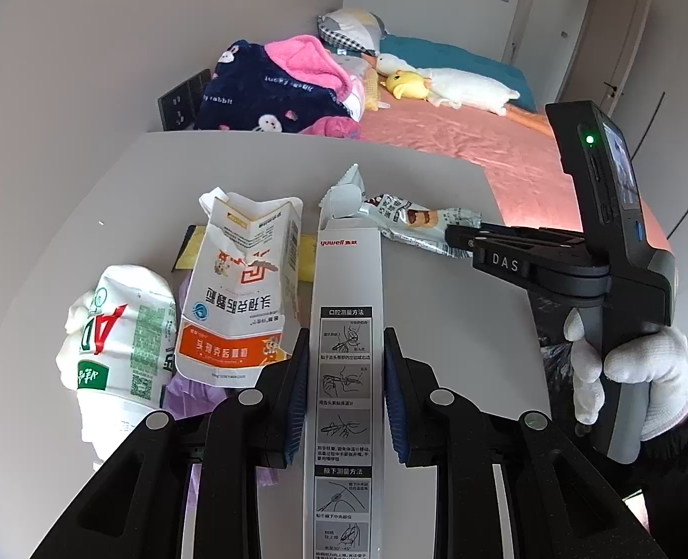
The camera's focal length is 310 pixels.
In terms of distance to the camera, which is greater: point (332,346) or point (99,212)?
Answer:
point (99,212)
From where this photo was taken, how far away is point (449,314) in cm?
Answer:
22.3
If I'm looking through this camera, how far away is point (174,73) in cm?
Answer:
37.4
